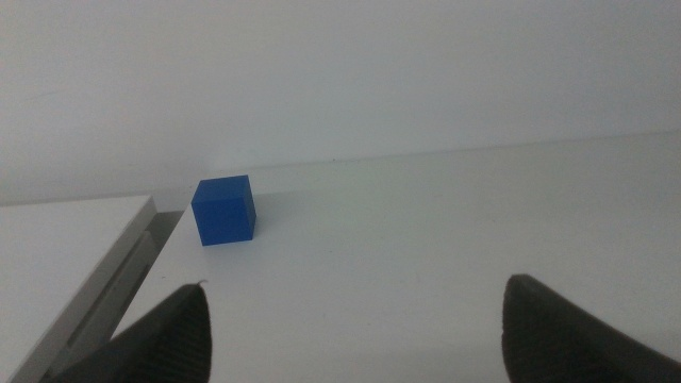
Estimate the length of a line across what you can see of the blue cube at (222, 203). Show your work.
True size: about 6.8 cm
Edge pixels: (219, 179), (228, 242)
Apparent size = sqrt((228 - 219)^2 + (242 - 179)^2) = 64 px
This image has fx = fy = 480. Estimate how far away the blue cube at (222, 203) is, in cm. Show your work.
Depth = focal length * true size / apparent size = 480 * 6.8 / 64 = 51.0 cm
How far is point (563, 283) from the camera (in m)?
0.386
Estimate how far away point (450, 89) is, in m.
0.599
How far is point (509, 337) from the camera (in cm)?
11.5
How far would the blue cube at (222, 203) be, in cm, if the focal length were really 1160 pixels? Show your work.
Depth = focal length * true size / apparent size = 1160 * 6.8 / 64 = 123.2 cm
